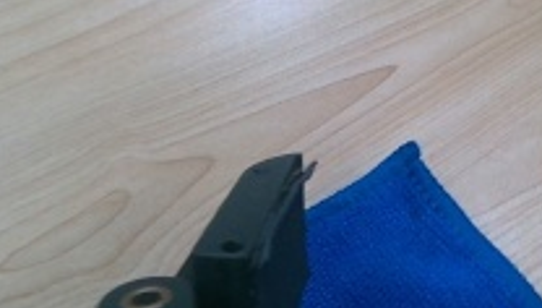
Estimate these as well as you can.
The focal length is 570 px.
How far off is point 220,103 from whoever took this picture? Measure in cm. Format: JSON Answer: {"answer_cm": 18.8}
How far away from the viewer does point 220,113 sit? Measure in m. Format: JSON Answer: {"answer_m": 0.185}
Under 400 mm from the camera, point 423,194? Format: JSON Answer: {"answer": true}
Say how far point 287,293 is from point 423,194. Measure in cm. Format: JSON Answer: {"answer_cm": 8.6}
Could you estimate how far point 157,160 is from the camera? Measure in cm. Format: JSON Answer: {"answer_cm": 17.5}
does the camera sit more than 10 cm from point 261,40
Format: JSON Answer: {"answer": true}
